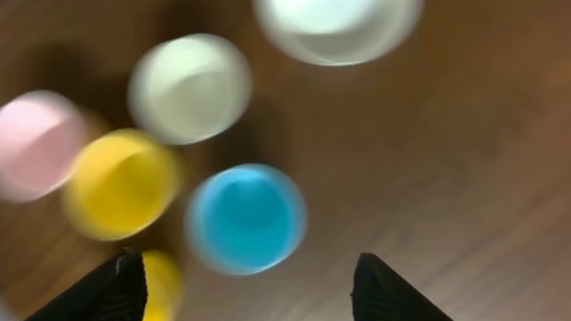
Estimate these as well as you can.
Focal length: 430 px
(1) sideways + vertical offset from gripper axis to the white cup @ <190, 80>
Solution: 4.5 centimeters to the left; 3.5 centimeters down
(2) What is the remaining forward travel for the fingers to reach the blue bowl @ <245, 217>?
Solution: approximately 24.6 centimeters
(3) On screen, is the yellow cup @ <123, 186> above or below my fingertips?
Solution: above
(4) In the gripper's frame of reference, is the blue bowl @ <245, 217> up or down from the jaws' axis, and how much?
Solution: 15.9 centimeters down
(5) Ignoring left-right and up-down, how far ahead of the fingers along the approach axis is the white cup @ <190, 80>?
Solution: approximately 25.7 centimeters
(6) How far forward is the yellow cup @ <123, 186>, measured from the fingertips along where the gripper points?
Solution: approximately 22.4 centimeters
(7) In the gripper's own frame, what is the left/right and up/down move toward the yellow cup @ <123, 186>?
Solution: 9.9 centimeters to the left; 11.3 centimeters down
